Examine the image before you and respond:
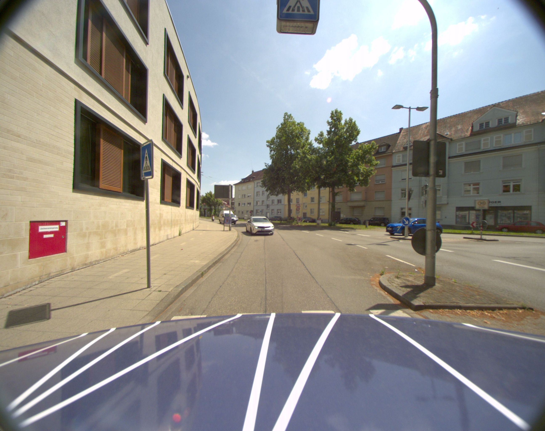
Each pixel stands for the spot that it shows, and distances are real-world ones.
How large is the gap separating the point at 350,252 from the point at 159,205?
8.78 meters

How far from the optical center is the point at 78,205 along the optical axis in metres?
4.58

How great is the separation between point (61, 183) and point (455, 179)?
40799 mm

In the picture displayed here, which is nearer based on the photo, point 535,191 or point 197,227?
point 197,227

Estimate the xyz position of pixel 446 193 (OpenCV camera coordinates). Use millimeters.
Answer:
(26212, -3631, 28924)

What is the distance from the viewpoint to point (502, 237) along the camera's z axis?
1481cm

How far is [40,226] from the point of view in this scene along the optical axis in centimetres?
375

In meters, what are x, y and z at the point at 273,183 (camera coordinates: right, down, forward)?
(-0.01, -5.50, 31.21)

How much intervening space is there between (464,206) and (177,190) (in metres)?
37.9

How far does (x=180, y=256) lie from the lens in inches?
279

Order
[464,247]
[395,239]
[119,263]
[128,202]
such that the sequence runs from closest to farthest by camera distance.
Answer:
[119,263]
[128,202]
[464,247]
[395,239]

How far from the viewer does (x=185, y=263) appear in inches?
241

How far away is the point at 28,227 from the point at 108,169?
2.77 m

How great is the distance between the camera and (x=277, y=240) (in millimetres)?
12461

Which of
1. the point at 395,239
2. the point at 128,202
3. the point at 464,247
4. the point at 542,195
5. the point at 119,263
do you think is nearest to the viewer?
the point at 119,263

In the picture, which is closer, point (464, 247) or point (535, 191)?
point (464, 247)

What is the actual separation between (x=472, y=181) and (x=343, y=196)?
772 inches

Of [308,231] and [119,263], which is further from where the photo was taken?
[308,231]

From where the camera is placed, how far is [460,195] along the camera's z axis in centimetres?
2850

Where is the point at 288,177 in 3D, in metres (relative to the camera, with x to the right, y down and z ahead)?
(2.14, -5.85, 27.91)

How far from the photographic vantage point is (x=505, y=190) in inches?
1113

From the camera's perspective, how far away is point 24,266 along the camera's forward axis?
354 centimetres

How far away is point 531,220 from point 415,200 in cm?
1253
